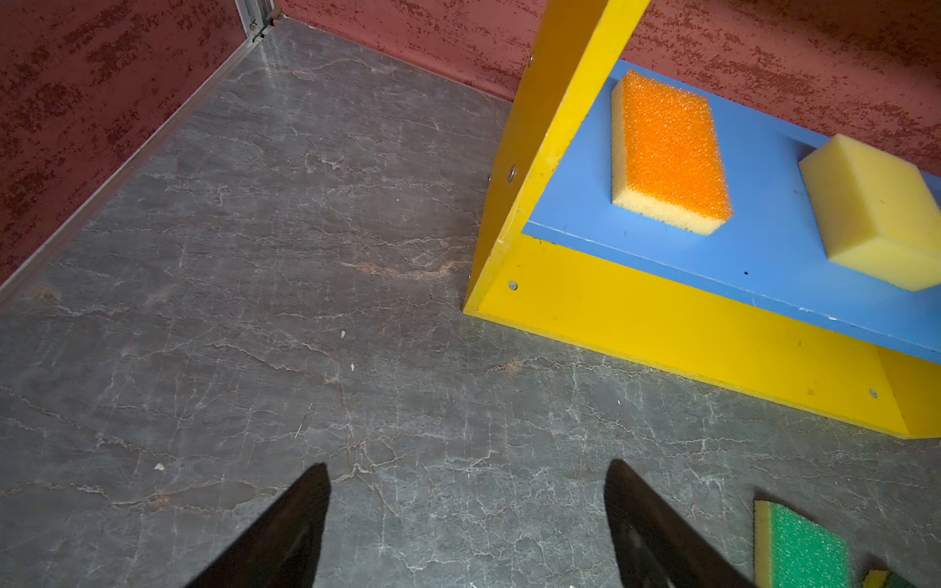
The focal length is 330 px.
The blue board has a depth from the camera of 8.8 inches.
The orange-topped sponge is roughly 2.9 inches across.
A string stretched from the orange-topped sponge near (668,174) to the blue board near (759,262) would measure 3.5 inches.
